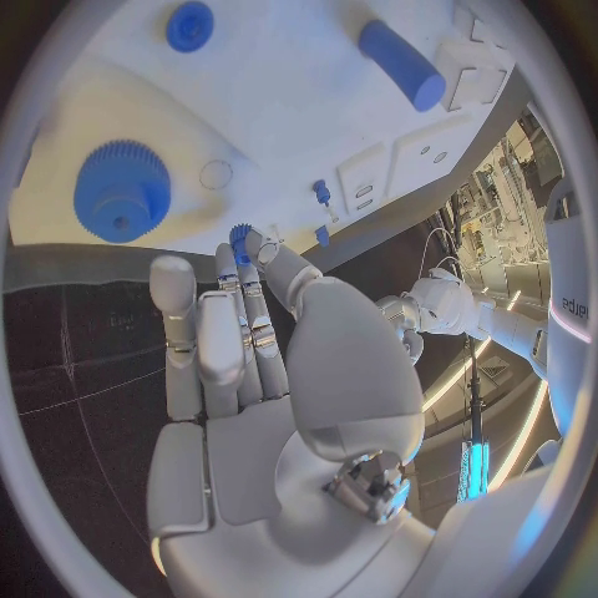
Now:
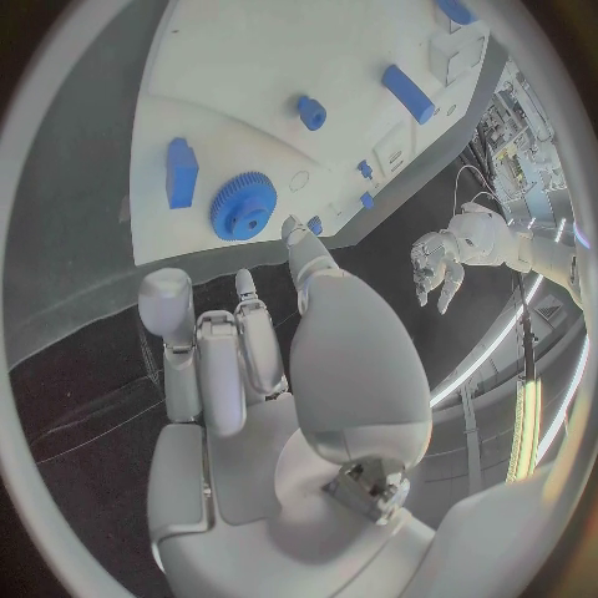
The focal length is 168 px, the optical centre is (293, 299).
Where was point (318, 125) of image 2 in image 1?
[199, 39]
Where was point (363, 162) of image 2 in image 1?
[320, 182]
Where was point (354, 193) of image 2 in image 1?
[305, 221]
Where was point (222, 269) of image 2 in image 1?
[121, 274]
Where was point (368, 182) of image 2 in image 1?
[325, 212]
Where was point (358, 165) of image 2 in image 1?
[313, 183]
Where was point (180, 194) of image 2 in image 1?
moved
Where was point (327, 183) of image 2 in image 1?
[264, 195]
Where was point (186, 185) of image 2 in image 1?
moved
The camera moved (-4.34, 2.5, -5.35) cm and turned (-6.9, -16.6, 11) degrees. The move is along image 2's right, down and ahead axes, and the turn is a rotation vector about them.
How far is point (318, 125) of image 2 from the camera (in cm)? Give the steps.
In image 1: (199, 39)
Lens distortion: too large to triangulate
Depth by eye ≈ 7.3 cm
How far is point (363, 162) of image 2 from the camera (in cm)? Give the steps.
In image 1: (320, 182)
Lens distortion: too large to triangulate
Depth by eye ≈ 17.9 cm
